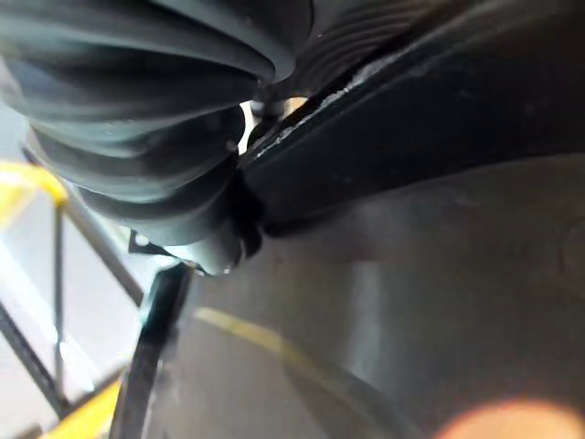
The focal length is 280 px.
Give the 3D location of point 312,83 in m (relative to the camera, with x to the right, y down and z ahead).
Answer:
(0.008, -0.043, 0.081)

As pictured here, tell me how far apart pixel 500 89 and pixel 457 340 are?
0.05m

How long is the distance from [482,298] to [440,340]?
1.4 centimetres

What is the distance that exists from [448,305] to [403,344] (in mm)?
15

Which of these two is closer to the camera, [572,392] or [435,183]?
[572,392]

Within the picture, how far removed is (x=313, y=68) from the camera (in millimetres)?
74

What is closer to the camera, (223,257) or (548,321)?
(548,321)

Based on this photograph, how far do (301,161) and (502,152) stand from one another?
4.5 centimetres

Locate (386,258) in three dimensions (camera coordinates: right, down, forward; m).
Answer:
(0.029, 0.008, 0.078)

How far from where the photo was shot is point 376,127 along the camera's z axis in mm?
62

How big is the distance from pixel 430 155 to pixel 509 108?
16 millimetres

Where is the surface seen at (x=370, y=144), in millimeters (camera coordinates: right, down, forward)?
(21, -20, 65)

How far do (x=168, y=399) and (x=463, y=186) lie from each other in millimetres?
192

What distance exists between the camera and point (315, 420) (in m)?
0.08

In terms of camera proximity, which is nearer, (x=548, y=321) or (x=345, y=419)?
(x=548, y=321)

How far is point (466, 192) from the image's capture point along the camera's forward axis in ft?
0.22

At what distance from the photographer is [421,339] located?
7.0 cm

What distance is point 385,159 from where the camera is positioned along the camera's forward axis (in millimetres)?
67

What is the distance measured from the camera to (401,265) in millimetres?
75

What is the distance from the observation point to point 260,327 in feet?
0.35

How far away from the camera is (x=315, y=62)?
7.2 centimetres
